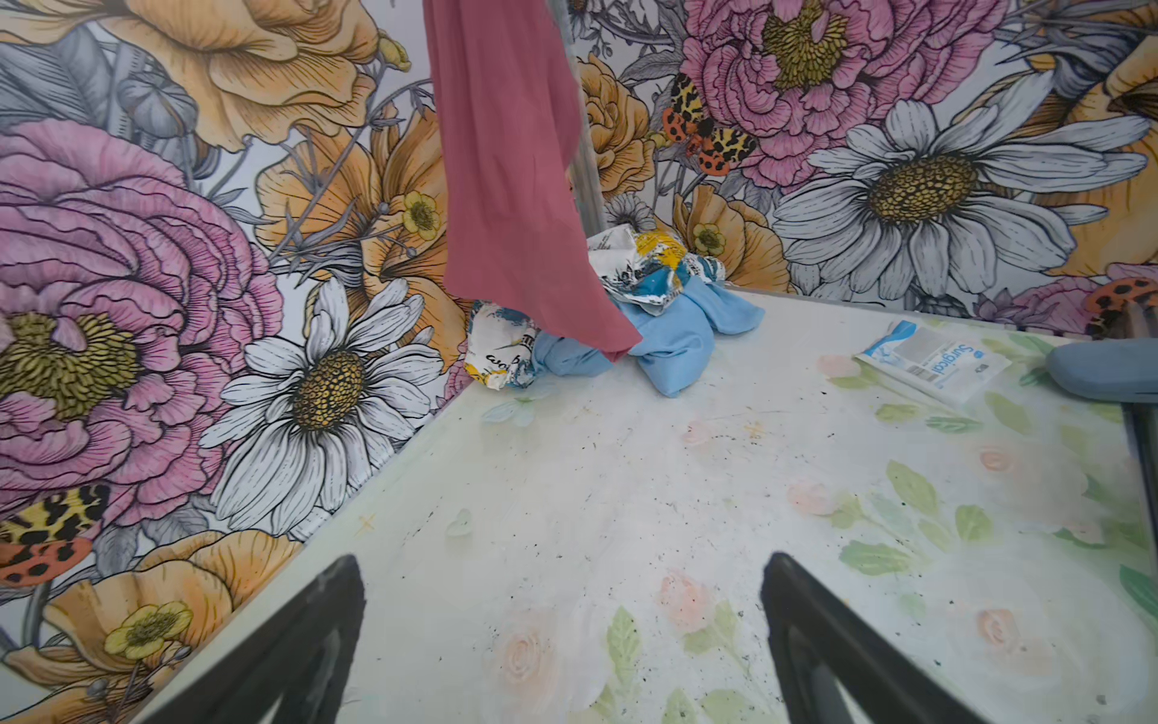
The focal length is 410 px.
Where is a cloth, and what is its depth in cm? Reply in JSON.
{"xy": [500, 333], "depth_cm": 63.9}
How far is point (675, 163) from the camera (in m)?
0.693
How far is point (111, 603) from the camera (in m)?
0.413
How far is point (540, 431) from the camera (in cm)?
55.6
